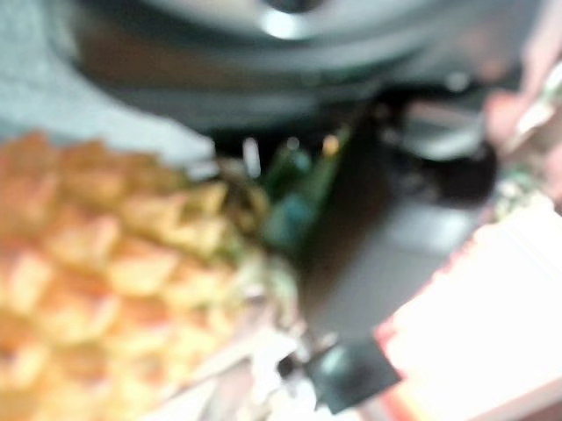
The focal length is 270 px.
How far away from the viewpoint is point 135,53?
0.04 metres

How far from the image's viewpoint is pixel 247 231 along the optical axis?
0.238ft

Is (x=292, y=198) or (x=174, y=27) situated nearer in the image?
(x=174, y=27)

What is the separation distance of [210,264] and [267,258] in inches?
0.68

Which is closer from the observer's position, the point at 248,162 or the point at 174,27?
the point at 174,27

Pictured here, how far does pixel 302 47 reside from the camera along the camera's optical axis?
0.04 meters

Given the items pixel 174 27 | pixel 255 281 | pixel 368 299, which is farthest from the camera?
pixel 255 281

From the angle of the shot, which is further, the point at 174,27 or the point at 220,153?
the point at 220,153

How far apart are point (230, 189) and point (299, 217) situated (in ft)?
0.07

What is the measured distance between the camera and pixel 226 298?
0.274ft

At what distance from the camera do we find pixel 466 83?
0.133 ft

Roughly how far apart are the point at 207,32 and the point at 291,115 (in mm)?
19

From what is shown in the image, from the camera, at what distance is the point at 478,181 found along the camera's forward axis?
1.73 inches

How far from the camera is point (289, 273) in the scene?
70 mm

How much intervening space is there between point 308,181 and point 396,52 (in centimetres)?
3.9

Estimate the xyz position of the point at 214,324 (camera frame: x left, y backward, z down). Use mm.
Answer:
(24, -80, 31)

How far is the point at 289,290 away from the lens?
7.0 cm

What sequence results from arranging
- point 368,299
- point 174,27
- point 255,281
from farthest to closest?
point 255,281 > point 368,299 > point 174,27

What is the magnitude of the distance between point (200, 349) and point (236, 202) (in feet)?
0.15

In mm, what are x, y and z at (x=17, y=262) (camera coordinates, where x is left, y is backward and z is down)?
(59, -56, 9)

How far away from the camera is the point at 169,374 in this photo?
0.241 ft

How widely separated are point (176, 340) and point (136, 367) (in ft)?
0.04

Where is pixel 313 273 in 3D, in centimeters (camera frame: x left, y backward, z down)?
(-0.5, -6.7, 1.3)
